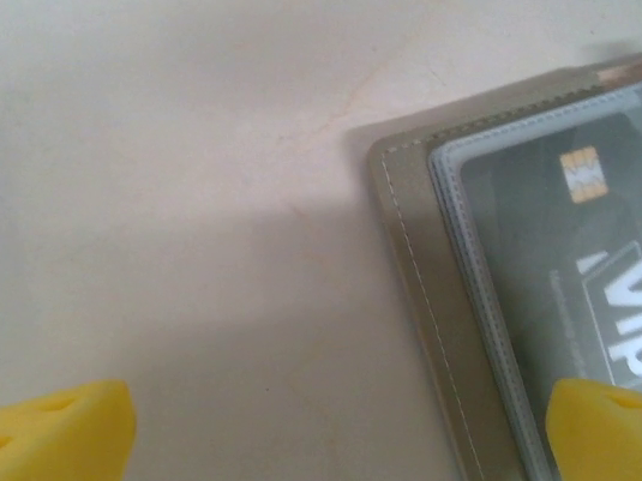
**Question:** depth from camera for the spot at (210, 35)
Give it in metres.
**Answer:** I'd estimate 0.11 metres.

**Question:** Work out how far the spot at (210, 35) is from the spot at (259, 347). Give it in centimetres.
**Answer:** ~7 centimetres

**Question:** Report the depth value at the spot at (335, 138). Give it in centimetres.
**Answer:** 11 centimetres, roughly.

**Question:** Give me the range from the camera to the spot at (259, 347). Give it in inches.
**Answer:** The depth is 4 inches.

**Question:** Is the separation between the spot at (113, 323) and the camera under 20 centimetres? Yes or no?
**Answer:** yes

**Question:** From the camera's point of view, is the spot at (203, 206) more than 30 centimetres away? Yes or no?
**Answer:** no

